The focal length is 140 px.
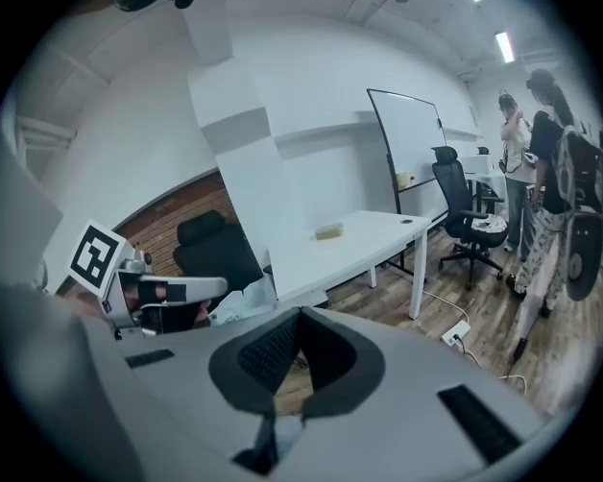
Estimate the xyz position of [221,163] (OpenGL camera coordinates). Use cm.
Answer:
(-52.8, 50.6, -81.1)

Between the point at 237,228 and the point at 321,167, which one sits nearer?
the point at 237,228

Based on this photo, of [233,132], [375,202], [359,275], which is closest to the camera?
[233,132]

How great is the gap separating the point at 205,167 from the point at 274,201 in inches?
21.82

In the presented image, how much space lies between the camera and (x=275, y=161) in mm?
889

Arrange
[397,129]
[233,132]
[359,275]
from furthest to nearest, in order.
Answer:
1. [359,275]
2. [397,129]
3. [233,132]

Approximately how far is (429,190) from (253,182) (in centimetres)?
213.6

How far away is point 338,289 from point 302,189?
1.02 meters

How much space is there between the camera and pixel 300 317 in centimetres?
10.1

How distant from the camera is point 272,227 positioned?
995 mm

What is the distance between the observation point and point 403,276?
124.8 centimetres

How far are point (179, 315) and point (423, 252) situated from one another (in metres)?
0.97

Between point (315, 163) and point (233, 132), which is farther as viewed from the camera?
point (315, 163)

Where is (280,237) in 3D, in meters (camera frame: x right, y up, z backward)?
(-0.148, 0.024, -1.026)

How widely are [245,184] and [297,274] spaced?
0.70 metres

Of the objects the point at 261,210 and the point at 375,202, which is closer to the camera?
the point at 261,210

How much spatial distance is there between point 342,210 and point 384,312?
944 mm

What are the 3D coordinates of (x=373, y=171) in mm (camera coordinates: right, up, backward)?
(722, 689, -1265)

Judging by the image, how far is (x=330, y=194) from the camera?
122.5cm

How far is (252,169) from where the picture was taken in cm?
86.9

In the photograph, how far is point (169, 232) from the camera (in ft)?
3.19

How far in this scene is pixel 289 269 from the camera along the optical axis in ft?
1.99

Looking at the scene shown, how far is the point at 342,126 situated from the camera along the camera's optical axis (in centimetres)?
98.9
